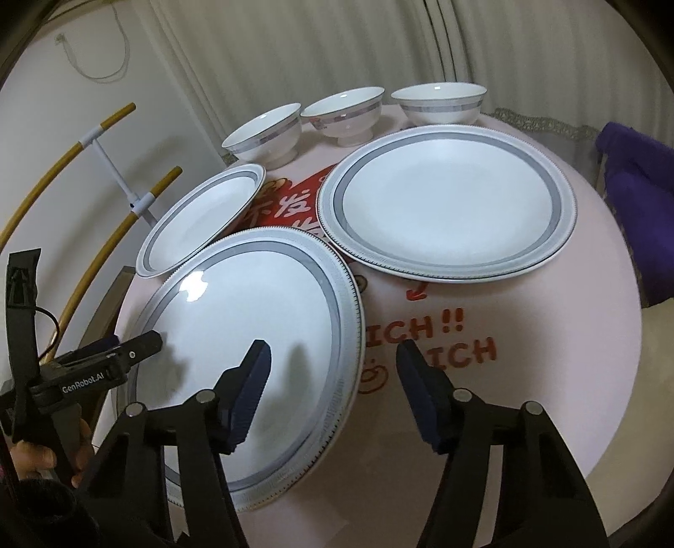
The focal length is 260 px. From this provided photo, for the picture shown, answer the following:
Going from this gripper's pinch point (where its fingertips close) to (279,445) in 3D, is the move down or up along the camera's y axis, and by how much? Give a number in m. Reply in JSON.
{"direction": "down", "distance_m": 0.048}

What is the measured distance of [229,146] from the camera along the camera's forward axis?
0.955 ft

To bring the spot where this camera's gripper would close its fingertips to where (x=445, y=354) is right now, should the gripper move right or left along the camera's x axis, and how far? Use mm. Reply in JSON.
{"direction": "right", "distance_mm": 58}

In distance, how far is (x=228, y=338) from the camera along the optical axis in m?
0.167

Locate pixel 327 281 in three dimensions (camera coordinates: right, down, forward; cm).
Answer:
(-0.2, 0.1, 14.4)

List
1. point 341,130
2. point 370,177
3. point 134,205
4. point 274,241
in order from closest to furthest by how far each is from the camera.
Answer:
point 274,241 < point 370,177 < point 341,130 < point 134,205

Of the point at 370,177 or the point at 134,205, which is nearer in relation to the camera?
the point at 370,177

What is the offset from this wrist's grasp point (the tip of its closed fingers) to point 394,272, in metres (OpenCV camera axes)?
(0.034, -0.040, 0.009)

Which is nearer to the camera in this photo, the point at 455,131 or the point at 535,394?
the point at 535,394

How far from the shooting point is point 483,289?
135mm

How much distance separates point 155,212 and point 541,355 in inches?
65.72

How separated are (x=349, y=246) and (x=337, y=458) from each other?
4.79 inches

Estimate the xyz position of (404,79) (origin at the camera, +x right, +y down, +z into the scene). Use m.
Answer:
(0.302, -0.832, 0.805)

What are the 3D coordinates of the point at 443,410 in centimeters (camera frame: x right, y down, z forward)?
(3.4, 4.0, 6.7)

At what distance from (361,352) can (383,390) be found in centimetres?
3.0

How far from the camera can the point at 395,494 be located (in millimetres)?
85

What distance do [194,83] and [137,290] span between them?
1402 mm

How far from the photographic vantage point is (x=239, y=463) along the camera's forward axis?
107 millimetres

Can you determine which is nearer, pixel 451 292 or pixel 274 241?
pixel 451 292

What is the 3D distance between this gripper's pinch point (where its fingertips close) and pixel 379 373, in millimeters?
27

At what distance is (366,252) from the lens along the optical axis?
0.507 ft

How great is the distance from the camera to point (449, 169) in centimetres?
19.8

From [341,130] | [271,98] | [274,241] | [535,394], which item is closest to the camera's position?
[535,394]

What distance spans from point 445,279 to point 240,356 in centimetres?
13.1

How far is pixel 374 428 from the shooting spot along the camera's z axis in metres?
0.110

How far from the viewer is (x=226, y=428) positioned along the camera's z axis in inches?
2.53

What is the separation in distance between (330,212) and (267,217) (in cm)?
9.8
